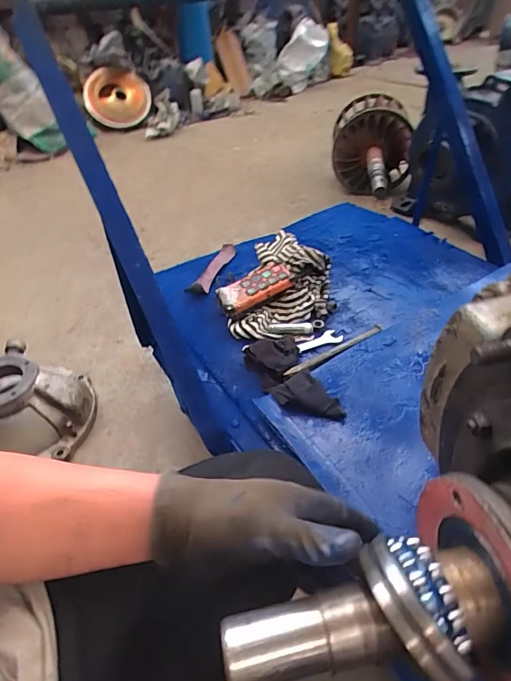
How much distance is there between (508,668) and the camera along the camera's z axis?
288 millimetres

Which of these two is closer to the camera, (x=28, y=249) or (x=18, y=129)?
(x=28, y=249)

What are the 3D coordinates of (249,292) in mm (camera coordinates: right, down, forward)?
(-11, -99, 887)

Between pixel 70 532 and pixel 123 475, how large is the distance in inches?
2.19

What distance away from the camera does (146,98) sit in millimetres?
2293

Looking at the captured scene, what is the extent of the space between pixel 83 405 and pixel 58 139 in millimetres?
1853

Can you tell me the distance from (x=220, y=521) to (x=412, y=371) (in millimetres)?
545

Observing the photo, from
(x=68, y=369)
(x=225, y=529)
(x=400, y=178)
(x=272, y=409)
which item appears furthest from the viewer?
(x=400, y=178)

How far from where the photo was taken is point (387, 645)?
27.7 cm

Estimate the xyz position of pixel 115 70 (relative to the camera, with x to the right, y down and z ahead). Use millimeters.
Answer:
(-746, -1444, 2318)

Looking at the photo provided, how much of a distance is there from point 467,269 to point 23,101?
2339 millimetres

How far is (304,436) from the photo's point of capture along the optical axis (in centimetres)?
67.9

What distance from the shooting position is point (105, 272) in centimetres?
148.6

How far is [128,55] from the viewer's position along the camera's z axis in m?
2.349

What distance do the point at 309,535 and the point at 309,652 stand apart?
69 millimetres

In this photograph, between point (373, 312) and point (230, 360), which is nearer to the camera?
point (230, 360)

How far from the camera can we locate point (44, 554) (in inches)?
13.31

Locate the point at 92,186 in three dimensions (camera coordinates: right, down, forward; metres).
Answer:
(-0.241, -0.229, 0.644)

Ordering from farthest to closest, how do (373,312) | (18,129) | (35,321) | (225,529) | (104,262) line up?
(18,129)
(104,262)
(35,321)
(373,312)
(225,529)

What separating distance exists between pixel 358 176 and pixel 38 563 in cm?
180.3

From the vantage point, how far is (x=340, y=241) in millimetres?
1124

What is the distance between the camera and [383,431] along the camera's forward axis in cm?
68.8

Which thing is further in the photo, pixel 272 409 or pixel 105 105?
pixel 105 105
